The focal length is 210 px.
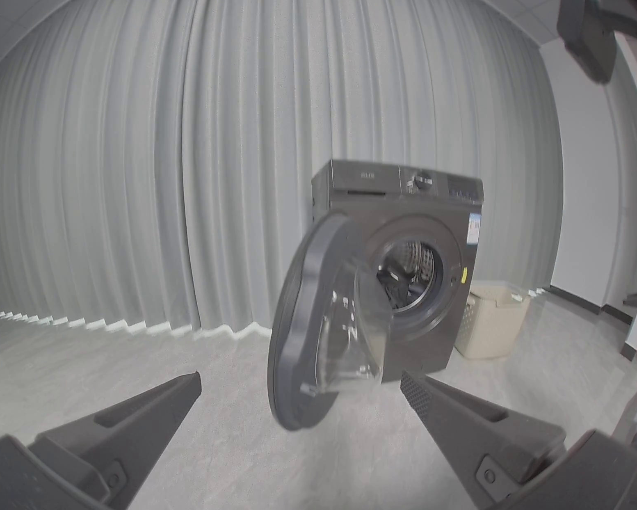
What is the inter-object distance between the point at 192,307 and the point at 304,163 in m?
0.989

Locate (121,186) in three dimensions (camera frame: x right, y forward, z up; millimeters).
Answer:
(-1061, 848, 396)

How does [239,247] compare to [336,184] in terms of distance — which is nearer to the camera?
[336,184]

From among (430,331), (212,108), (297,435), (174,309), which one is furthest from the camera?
(174,309)

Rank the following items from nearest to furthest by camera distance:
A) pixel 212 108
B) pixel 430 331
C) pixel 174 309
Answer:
pixel 430 331 → pixel 212 108 → pixel 174 309

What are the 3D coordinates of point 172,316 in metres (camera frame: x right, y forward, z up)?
(-0.856, 1.047, -0.361)

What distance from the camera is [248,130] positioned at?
0.958 metres

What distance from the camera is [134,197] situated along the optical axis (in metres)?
0.883

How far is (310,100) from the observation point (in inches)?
39.02

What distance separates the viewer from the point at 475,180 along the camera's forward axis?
66.5 centimetres

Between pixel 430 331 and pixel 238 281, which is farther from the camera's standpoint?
pixel 238 281

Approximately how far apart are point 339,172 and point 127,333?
1.511 m

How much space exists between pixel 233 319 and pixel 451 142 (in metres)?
1.731

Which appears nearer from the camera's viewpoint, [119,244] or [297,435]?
[297,435]

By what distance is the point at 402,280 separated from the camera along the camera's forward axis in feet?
3.006

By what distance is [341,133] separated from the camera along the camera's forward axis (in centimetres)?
103.1

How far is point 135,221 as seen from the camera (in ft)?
2.979

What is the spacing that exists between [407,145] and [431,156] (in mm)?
183

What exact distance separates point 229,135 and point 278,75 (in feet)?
1.369

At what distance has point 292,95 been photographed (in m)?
0.944

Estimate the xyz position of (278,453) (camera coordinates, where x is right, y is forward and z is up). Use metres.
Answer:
(-0.109, 0.488, -0.612)

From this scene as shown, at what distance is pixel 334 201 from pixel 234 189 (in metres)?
0.666

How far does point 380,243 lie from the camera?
2.168 feet
